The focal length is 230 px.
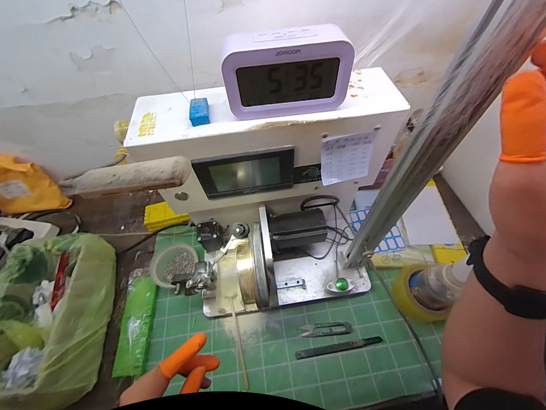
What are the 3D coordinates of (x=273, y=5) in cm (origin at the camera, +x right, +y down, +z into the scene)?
(0.1, -34.9, 40.8)

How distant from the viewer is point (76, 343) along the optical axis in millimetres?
417

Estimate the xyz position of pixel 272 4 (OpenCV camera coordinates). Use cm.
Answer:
(-0.1, -34.9, 40.8)

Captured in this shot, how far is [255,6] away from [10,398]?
751 millimetres

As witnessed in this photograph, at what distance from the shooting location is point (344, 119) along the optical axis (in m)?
0.286

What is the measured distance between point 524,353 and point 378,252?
11.82 inches

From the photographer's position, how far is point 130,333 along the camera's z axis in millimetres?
469

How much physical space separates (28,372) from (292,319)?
0.455m

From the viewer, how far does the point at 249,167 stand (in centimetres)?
44.1

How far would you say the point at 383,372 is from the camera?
0.418 meters

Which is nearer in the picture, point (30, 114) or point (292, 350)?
point (292, 350)

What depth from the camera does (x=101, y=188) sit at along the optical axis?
18.1 centimetres

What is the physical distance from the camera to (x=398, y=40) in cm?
46.0

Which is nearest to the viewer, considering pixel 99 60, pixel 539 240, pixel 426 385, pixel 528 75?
pixel 528 75

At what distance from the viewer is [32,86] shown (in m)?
0.461

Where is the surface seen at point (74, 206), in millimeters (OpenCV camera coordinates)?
(-584, 4, 689)

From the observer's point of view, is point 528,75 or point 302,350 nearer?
point 528,75

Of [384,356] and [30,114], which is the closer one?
[384,356]

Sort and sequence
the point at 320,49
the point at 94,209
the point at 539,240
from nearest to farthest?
1. the point at 539,240
2. the point at 320,49
3. the point at 94,209

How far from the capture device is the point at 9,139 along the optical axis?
561mm

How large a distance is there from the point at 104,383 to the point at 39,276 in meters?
0.272

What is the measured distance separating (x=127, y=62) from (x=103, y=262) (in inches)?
16.45

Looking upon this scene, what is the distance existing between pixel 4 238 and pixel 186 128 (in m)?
0.694
